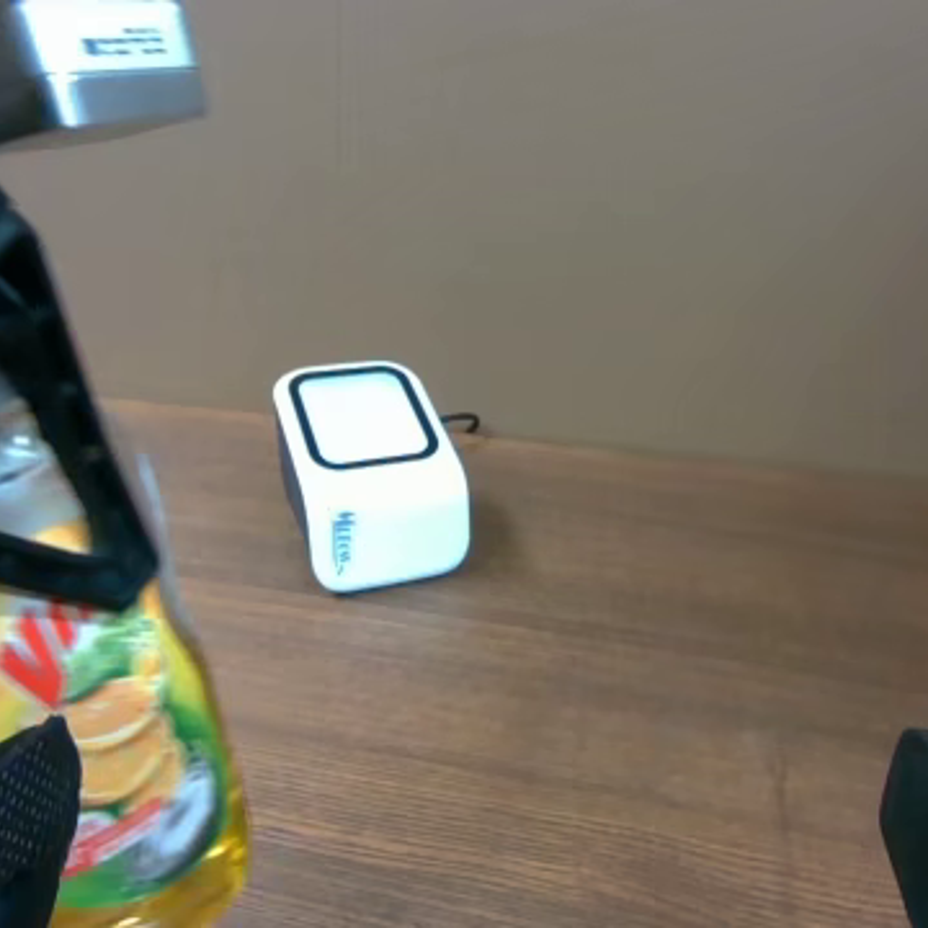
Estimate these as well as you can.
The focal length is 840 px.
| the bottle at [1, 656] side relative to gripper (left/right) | Left. |
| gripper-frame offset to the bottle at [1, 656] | Left 96 mm, down 33 mm, forward 62 mm. |
